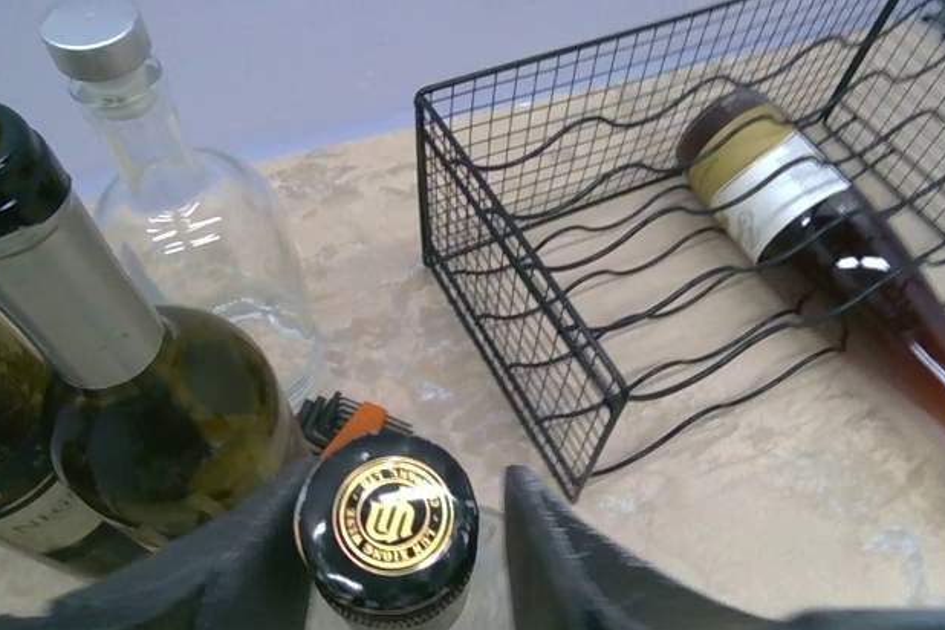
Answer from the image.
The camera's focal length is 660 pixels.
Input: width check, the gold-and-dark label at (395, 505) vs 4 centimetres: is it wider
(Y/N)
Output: N
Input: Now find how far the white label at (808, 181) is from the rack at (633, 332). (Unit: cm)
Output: 14.1 centimetres
